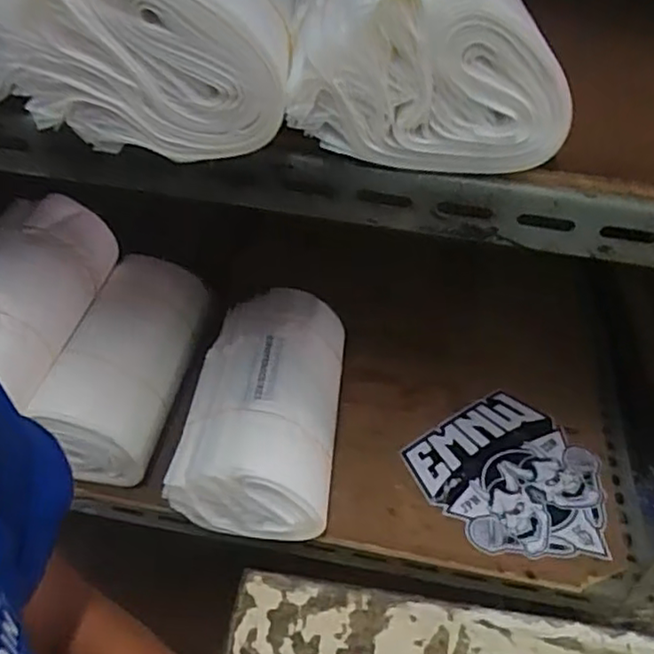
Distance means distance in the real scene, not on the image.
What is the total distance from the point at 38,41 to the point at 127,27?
47 millimetres

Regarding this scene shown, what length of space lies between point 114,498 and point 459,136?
49.9 centimetres

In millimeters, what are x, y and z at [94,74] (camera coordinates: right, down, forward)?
(-121, -132, 338)

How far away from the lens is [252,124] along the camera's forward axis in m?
0.357

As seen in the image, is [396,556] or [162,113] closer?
[162,113]

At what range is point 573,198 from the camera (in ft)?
1.248

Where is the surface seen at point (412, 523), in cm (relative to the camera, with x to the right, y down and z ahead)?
(8.5, 19.5, 64.8)

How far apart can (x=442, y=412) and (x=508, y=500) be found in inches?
5.08

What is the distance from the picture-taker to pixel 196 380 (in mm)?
696

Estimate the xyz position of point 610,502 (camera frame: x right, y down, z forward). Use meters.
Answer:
(0.298, 0.184, 0.680)

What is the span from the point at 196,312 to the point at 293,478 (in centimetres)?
26.0

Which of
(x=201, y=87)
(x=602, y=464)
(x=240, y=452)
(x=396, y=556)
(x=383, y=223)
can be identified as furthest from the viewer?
(x=602, y=464)

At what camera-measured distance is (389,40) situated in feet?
1.073

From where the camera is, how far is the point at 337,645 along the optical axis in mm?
597

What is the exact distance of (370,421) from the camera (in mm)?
750

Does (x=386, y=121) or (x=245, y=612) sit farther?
(x=245, y=612)

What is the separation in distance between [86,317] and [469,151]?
1.513 feet

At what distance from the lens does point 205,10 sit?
1.024ft

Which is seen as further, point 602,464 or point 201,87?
point 602,464

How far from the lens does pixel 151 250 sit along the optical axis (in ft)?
2.434

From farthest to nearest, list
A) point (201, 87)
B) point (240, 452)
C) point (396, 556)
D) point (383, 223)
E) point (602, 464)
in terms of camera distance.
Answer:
point (602, 464) → point (396, 556) → point (240, 452) → point (383, 223) → point (201, 87)

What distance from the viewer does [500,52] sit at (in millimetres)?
313

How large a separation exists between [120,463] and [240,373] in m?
0.143
